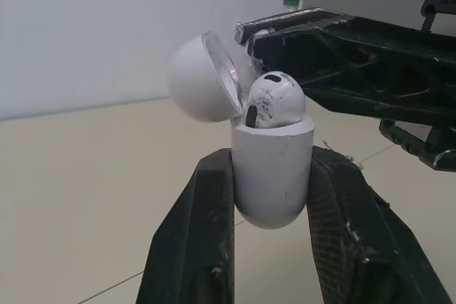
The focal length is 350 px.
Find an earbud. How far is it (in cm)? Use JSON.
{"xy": [277, 99], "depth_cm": 7.8}
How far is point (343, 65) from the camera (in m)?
0.092
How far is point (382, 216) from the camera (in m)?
0.066
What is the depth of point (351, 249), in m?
0.061
